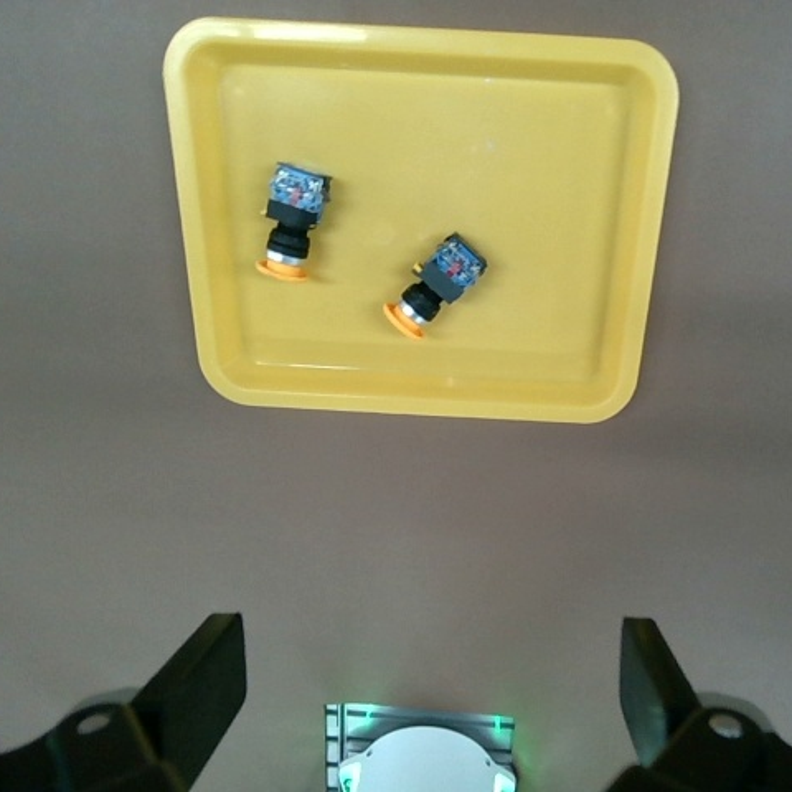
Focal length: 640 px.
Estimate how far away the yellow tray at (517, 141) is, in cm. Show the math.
Physical size: about 33.3 cm
Edge pixels: (179, 209), (657, 233)
Size in the image = sqrt((657 - 179)^2 + (233 - 209)^2) = 479 px
Distance from the camera = focal length * physical size / size in the image = 640 * 33.3 / 479 = 44.5 cm
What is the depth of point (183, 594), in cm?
60.5
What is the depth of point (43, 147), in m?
0.45
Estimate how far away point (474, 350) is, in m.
0.51
